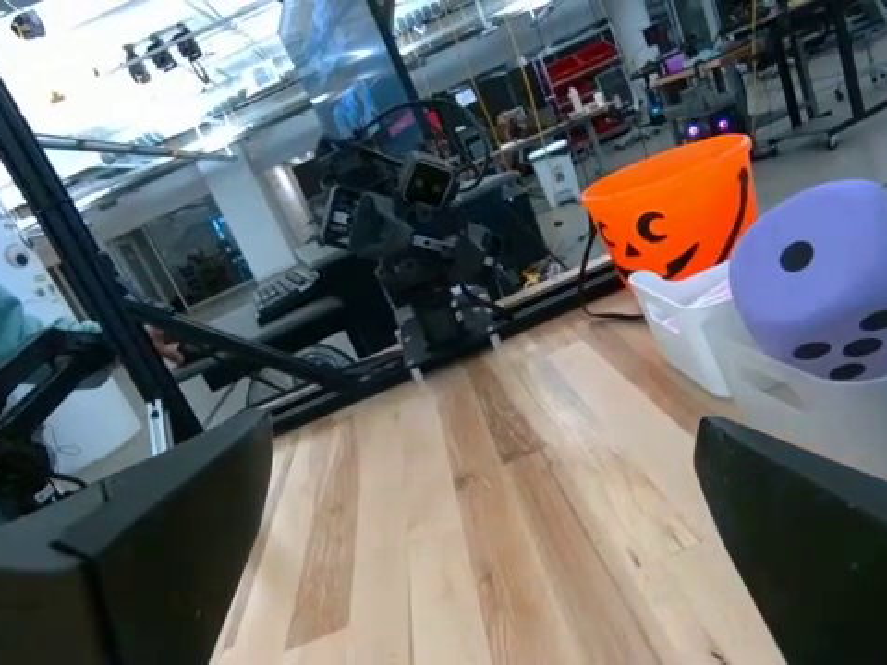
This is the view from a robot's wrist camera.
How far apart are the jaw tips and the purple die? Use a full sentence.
The Euclidean distance from the gripper fingertips to the purple die is 26.7 centimetres.

